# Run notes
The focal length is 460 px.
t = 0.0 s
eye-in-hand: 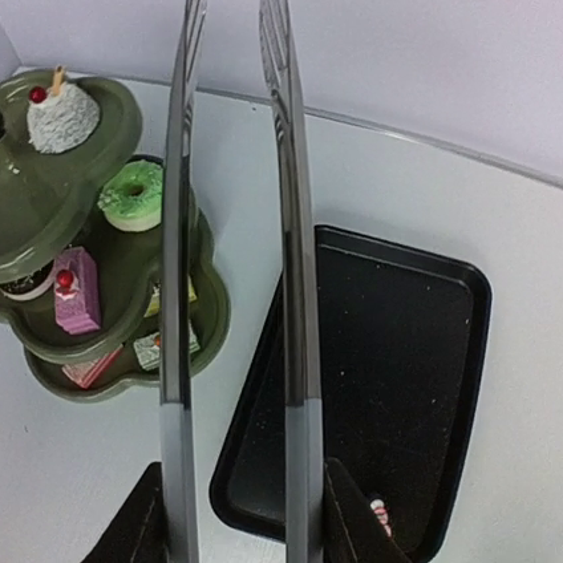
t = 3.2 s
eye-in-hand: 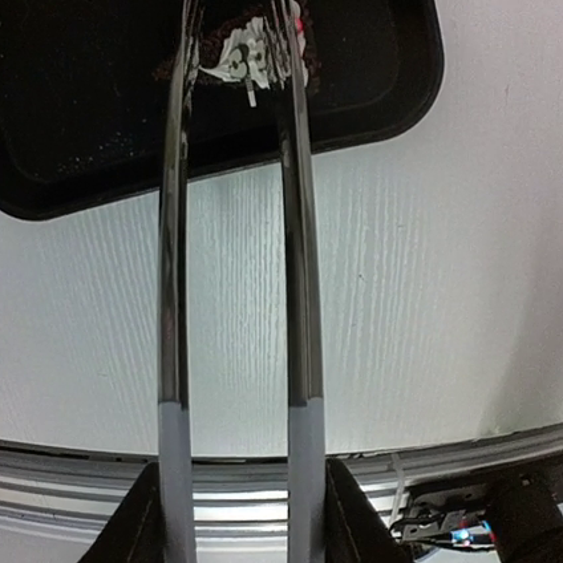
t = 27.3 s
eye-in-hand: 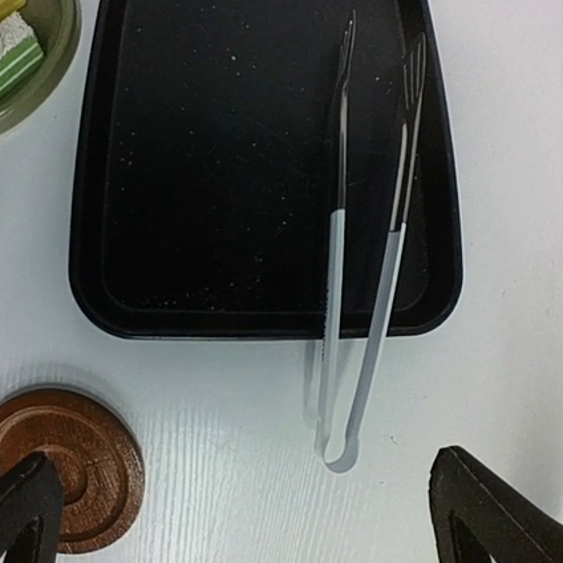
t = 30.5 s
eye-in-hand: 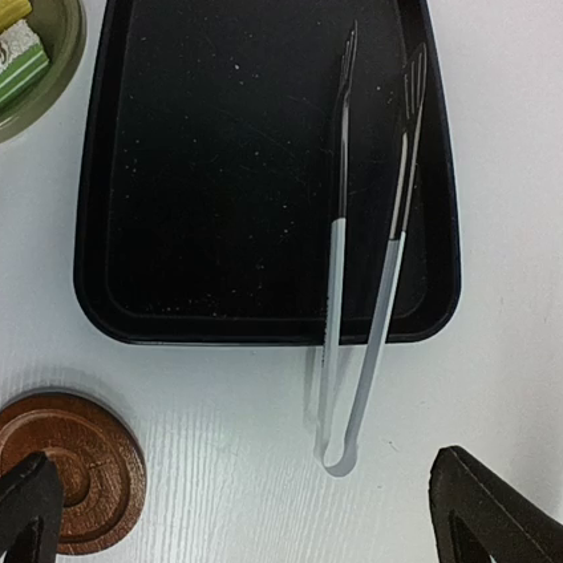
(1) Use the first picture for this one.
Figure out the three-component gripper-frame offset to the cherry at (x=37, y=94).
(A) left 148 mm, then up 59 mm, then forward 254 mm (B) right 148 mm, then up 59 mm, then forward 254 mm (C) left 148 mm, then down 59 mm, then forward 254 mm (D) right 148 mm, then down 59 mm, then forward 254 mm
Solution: A
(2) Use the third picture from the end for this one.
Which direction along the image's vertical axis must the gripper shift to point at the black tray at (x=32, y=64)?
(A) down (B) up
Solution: B
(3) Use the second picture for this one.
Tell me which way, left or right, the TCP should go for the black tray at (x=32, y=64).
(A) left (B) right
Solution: A
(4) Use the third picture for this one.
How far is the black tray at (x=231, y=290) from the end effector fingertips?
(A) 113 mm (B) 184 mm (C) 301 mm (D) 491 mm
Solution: B
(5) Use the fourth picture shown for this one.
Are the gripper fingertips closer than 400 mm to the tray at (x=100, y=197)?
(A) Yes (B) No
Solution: A
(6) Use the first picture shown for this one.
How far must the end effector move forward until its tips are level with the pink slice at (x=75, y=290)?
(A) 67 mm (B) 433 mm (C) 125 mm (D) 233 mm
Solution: D
